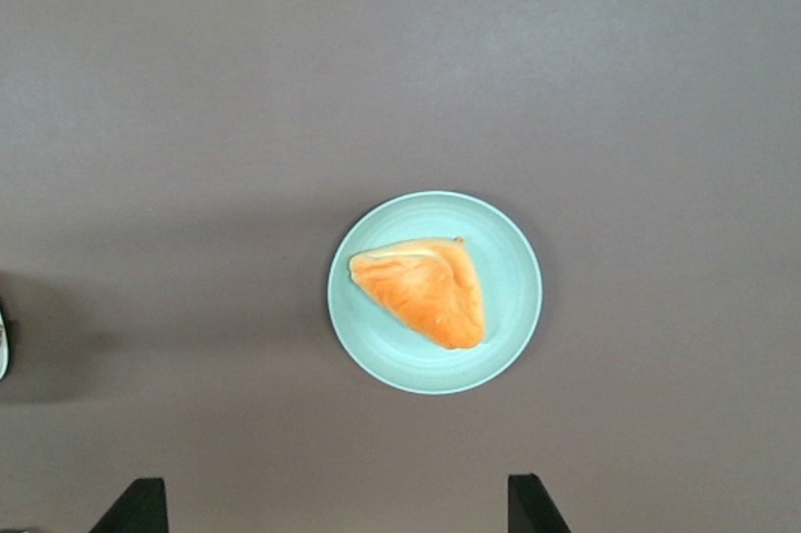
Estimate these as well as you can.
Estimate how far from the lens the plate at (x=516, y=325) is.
approximately 22.0 inches
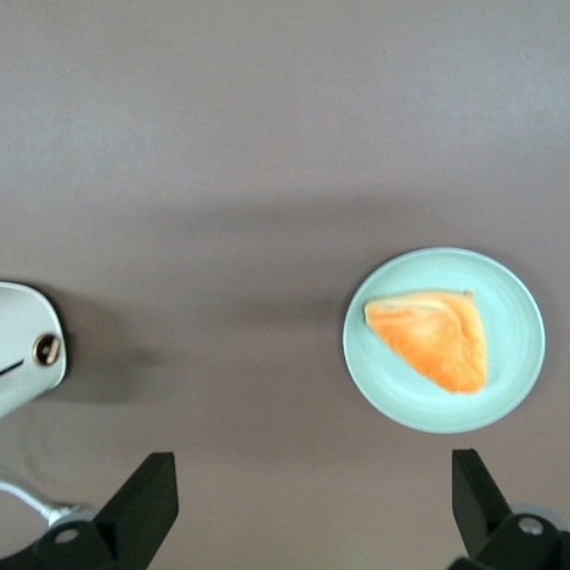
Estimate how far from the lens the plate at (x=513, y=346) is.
approximately 18.7 inches
